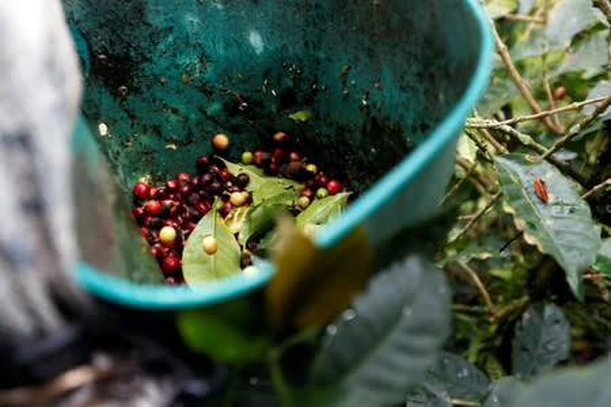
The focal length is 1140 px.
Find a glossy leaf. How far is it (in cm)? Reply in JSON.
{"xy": [550, 216], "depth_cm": 86.7}
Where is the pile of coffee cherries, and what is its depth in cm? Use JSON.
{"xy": [221, 191], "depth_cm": 104.2}
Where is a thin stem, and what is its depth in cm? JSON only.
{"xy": [528, 115], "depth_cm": 97.2}
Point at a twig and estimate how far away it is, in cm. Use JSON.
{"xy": [517, 78], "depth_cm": 105.7}
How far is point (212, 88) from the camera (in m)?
1.027
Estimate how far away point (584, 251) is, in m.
0.820
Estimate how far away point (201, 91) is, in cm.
102.8
